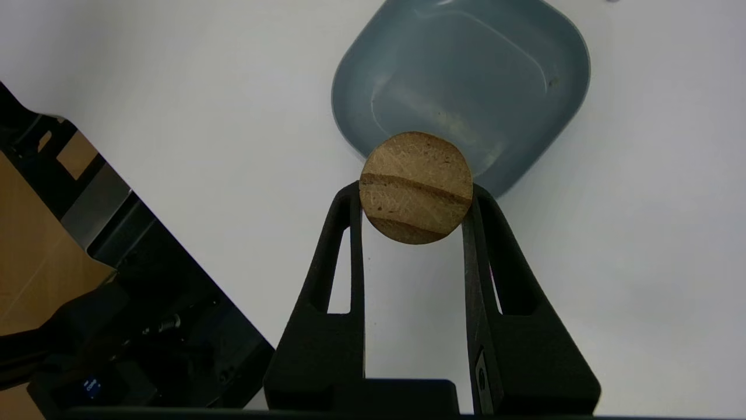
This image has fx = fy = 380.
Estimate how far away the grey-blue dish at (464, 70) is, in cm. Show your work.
Physical span ≈ 14.1 cm
Edge pixels: (350, 47), (573, 115)
Apparent span = √((573 - 350)² + (115 - 47)²) = 233 px
Distance from the camera = focal length · physical span / apparent span = 380 · 14.1 / 233 = 23.0 cm
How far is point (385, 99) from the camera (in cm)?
25.7
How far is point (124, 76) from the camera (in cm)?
31.7
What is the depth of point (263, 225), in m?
0.28
